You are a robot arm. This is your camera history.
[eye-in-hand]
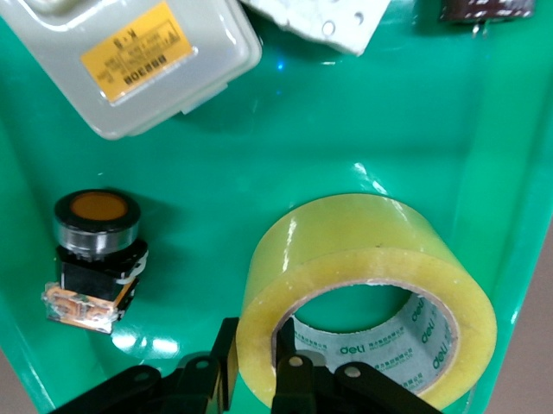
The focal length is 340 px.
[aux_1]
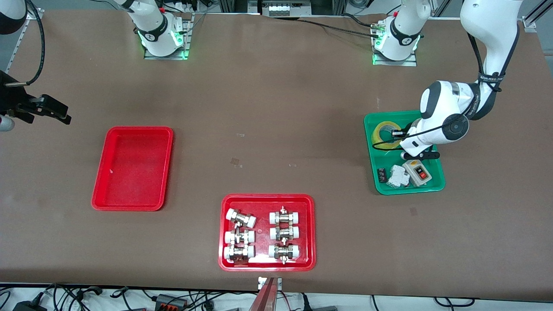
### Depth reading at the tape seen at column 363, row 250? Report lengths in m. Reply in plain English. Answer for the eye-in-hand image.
Estimated at 0.120 m.

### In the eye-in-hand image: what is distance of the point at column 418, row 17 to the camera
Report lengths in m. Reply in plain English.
0.129 m.

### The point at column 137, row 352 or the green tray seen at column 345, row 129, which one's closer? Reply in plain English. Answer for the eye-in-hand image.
The green tray seen at column 345, row 129 is nearer.

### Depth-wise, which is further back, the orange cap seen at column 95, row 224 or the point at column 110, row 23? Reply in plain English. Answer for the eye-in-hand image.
The orange cap seen at column 95, row 224 is further.

